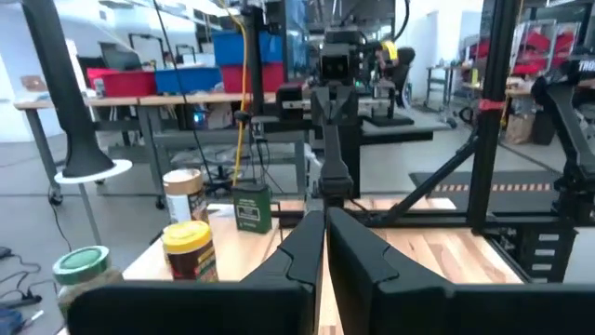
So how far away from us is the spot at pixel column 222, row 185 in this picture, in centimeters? Somewhere near 297 cm.
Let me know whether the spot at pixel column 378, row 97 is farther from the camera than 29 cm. Yes.
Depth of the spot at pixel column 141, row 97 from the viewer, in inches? Estimated at 100 in.
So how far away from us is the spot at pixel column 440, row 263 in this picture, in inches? Maybe 26 in.
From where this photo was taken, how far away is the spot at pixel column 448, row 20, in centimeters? 519 cm.
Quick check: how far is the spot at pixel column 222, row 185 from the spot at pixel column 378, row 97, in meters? Roughly 2.66 m.
